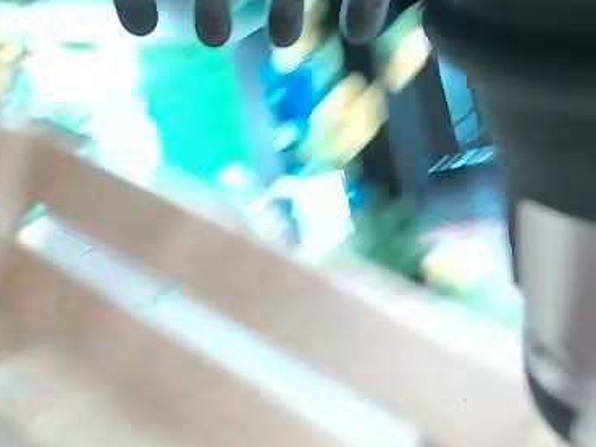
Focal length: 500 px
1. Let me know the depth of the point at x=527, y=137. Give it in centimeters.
8.1 centimeters
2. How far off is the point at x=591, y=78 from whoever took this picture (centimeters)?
6.3 centimeters
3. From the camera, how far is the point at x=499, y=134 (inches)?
3.4 inches
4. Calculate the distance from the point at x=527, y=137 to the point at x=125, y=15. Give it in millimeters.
147 millimeters
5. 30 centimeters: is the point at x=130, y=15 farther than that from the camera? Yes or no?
no
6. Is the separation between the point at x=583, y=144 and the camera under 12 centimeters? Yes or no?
yes
